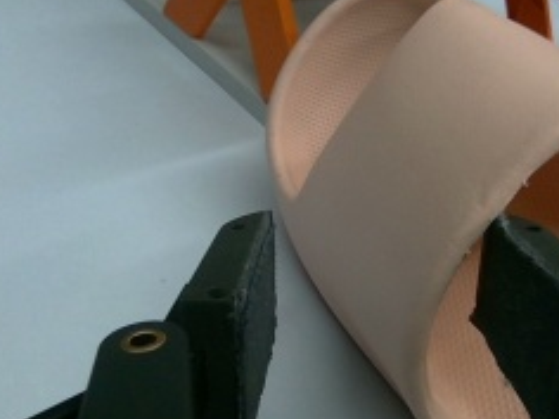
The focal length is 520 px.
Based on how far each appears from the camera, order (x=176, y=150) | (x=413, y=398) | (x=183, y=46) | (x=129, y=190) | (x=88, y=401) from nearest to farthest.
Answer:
1. (x=88, y=401)
2. (x=413, y=398)
3. (x=129, y=190)
4. (x=176, y=150)
5. (x=183, y=46)

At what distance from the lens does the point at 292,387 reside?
16.1 centimetres

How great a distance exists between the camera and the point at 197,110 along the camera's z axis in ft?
0.893

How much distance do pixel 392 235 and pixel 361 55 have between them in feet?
0.344

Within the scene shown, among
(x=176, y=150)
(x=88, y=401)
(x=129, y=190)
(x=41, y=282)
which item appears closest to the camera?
(x=88, y=401)

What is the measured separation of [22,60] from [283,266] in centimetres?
18.7

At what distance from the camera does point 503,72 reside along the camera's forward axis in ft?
0.365

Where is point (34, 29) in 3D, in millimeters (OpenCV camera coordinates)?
(-138, -102, 309)

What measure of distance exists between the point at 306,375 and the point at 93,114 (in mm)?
165

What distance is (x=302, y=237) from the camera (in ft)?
0.564

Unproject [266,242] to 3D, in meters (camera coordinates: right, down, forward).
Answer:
(-0.002, 0.006, 0.095)

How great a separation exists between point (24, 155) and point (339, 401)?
16.4 cm

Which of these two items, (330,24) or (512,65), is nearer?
(512,65)

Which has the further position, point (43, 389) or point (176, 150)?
point (176, 150)

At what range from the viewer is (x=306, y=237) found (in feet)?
0.555

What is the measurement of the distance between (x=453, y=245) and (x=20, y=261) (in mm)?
151

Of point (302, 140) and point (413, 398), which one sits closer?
point (413, 398)

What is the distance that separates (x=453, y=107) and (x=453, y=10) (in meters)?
0.048

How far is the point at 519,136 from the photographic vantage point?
0.093 m

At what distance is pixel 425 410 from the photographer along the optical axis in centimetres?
10.8

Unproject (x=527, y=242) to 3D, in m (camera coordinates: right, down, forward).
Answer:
(0.042, 0.006, 0.084)

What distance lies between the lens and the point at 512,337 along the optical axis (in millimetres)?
85

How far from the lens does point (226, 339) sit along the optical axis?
7.3 cm
